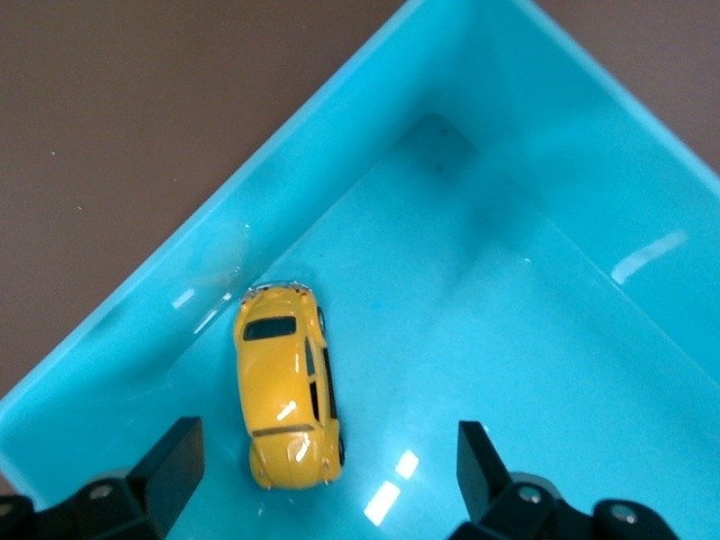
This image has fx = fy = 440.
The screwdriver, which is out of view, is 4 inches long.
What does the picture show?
A toy car sits in a plastic bin on a brown surface, with two black gripper fingers at the bottom edge.
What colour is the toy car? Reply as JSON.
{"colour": "yellow"}
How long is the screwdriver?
The screwdriver is 4 inches long.
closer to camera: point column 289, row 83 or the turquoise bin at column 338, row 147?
turquoise bin at column 338, row 147
